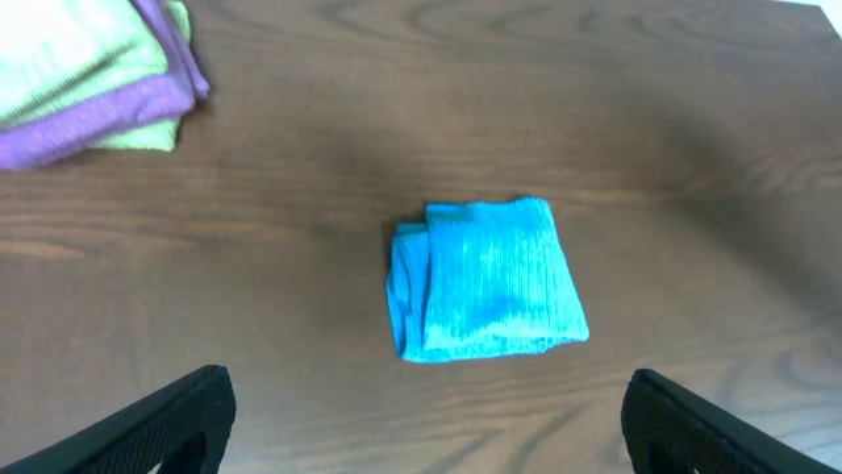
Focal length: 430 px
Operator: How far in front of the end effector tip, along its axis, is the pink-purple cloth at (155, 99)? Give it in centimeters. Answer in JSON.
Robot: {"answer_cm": 24.2}
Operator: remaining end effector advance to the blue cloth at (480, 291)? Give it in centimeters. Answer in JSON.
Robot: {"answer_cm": 21.6}
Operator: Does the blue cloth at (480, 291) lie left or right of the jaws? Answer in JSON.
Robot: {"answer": "right"}
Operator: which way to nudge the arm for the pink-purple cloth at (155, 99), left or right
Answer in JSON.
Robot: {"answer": "left"}
